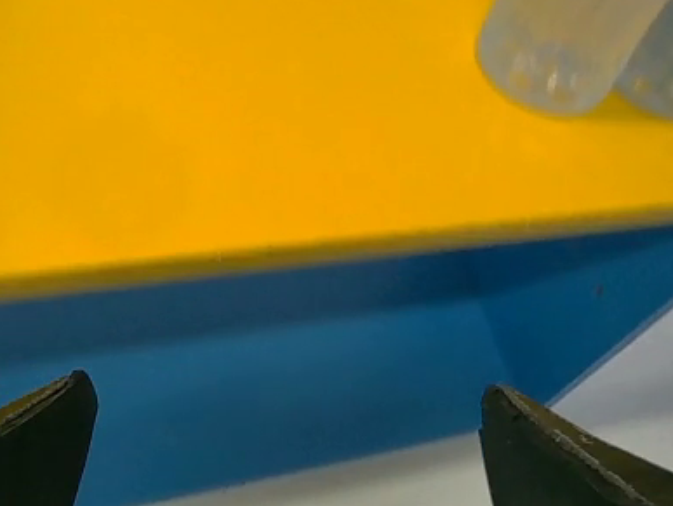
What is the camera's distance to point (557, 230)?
0.925ft

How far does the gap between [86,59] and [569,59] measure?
19.7 centimetres

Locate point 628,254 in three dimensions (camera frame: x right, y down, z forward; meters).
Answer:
(0.179, 0.001, 0.424)

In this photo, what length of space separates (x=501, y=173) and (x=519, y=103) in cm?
4.6

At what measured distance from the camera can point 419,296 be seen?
573 mm

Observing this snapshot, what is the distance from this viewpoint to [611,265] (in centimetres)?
43.8

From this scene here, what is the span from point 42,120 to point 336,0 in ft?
0.486

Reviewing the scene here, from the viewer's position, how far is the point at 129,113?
0.252 m

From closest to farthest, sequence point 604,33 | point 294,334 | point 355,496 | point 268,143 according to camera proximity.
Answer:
point 268,143, point 604,33, point 355,496, point 294,334

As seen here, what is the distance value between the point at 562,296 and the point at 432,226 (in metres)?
0.262

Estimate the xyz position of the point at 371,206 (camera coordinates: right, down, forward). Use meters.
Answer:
(0.013, -0.017, 0.255)

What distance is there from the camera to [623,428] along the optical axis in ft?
1.824

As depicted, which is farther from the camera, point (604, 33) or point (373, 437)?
point (373, 437)

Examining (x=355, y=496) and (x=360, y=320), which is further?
(x=360, y=320)

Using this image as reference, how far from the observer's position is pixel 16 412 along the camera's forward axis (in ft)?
0.376

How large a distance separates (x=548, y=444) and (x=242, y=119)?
7.49 inches

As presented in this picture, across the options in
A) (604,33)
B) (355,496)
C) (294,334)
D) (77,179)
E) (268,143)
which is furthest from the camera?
(294,334)

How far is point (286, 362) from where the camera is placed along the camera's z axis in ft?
1.662

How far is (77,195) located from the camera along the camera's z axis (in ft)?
0.740

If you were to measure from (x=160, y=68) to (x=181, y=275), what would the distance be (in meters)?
0.090

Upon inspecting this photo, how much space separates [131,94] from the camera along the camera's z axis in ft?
0.843

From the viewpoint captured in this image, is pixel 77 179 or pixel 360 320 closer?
pixel 77 179

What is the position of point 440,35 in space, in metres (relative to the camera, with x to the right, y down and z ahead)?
(0.048, -0.100, 0.326)
